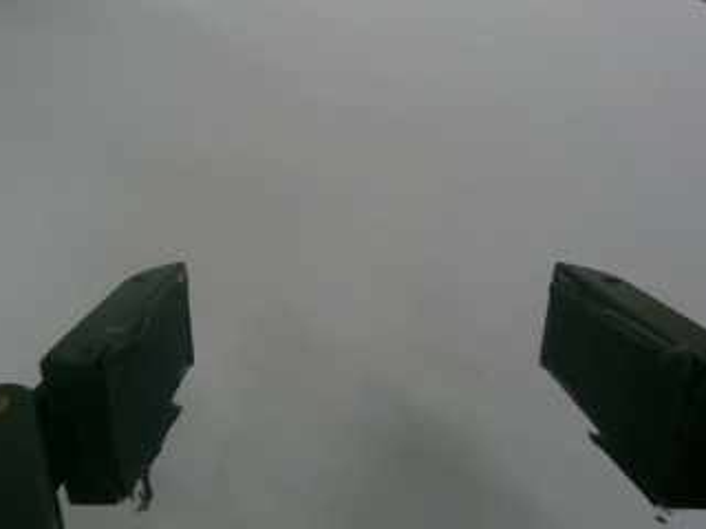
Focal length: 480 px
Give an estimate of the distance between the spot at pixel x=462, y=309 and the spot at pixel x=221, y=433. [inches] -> About 3.2 inches
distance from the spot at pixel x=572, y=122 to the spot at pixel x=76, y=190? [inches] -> About 8.0 inches
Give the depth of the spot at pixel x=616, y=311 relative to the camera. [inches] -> About 3.1 inches
